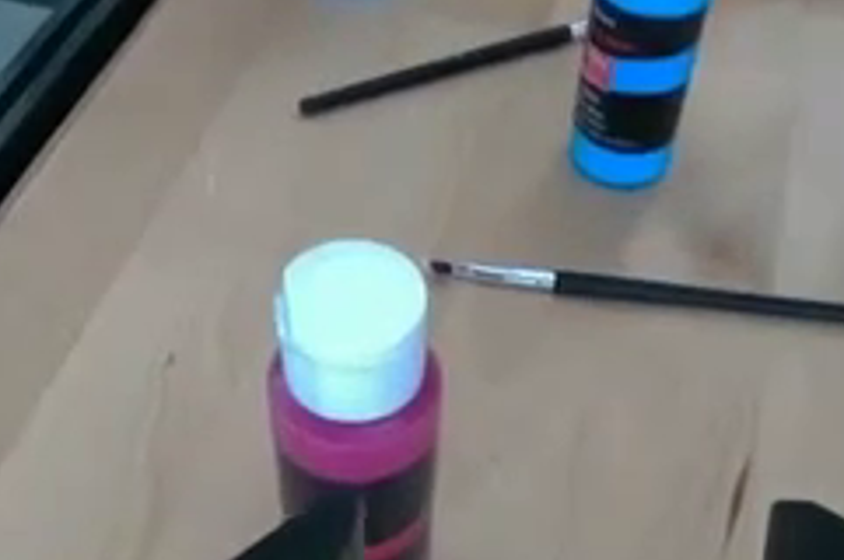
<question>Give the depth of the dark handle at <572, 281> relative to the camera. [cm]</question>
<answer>Roughly 33.7 cm</answer>
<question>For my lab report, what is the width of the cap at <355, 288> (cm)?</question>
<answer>Roughly 2.6 cm</answer>
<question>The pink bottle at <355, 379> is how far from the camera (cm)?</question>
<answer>Roughly 20.1 cm</answer>
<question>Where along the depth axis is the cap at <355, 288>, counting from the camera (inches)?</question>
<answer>Roughly 7.9 in</answer>
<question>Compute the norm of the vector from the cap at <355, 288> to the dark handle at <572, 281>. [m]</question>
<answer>Roughly 0.145 m</answer>
